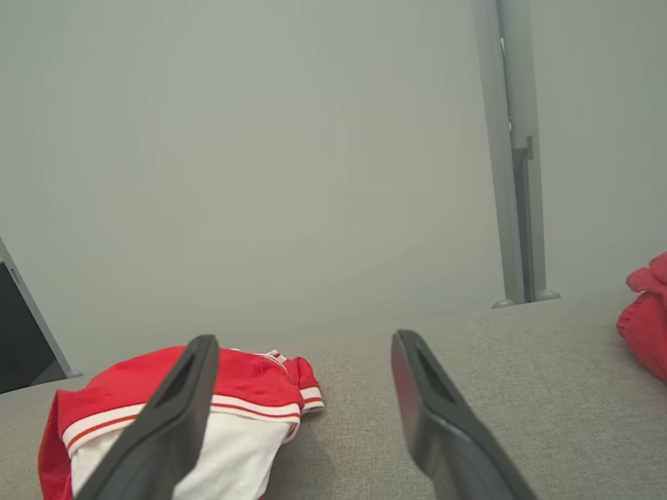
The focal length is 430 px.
Now determine: the spot at pixel (516, 235) or the spot at pixel (573, 436), which is farther from the camera?
Answer:
the spot at pixel (516, 235)
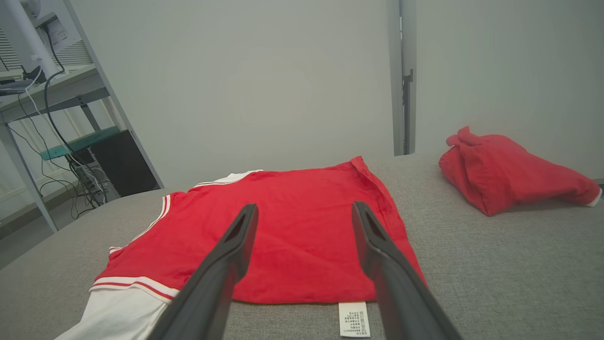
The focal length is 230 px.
Now determine: the spot at pixel (362, 191) or the spot at pixel (171, 88), which is farther from the camera?
Answer:
the spot at pixel (171, 88)
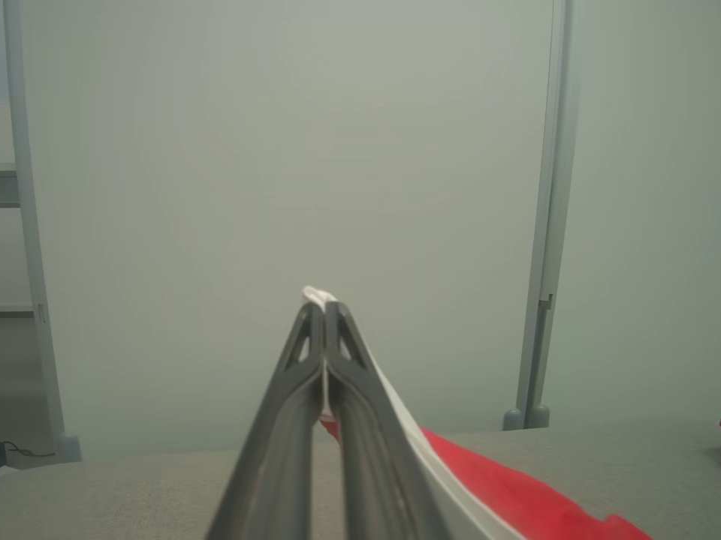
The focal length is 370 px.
Now determine: the spot at pixel (30, 409) or the spot at pixel (558, 395), which is farther from the camera?
Answer:
the spot at pixel (30, 409)
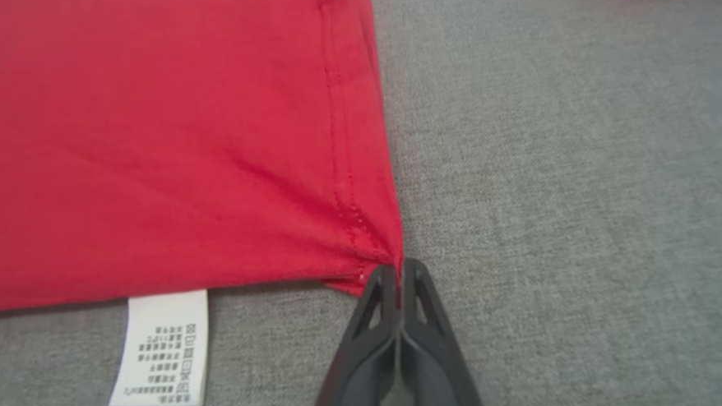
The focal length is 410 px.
Now determine: the spot at pixel (178, 320) or the spot at pixel (116, 207), which is farther from the camera?
Answer:
the spot at pixel (116, 207)
